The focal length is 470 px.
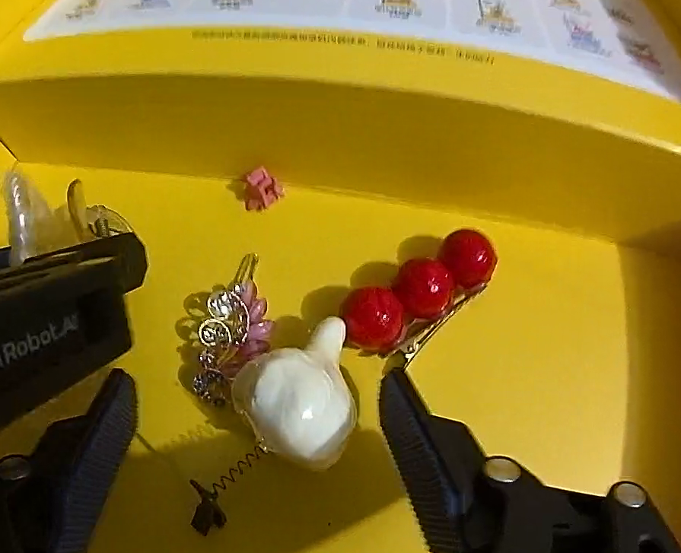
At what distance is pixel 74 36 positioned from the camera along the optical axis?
14.6 centimetres

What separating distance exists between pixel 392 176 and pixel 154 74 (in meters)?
0.085

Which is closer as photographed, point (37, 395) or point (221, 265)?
point (37, 395)

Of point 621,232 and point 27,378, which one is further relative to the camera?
point 621,232

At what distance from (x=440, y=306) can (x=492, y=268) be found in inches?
0.84

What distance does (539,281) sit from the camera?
6.04 inches

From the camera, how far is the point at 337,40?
134 mm

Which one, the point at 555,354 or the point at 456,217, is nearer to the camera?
the point at 555,354

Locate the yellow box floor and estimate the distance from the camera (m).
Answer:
(571, 417), 0.134 m

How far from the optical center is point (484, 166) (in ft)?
0.470

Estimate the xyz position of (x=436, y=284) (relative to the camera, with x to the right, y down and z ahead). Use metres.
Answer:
(0.028, 0.002, 0.135)

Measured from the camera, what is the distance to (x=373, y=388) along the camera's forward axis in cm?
14.0

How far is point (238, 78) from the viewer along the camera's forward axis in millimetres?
129

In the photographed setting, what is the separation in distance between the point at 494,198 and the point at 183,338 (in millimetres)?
115

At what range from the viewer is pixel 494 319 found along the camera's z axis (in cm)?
14.8

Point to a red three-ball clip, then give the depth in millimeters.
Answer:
(419, 288), 135 millimeters

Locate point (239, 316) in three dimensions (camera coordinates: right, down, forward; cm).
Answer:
(-3.1, 1.2, 14.1)

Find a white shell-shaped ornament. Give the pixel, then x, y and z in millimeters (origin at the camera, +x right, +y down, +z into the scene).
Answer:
[305, 402], at (-7, 29, 105)

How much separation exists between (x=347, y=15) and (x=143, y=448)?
15.7 cm

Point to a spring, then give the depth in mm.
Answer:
(208, 513), 122 mm

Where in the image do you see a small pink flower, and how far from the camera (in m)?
(261,187), 0.159 m

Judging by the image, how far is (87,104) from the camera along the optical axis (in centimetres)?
14.5
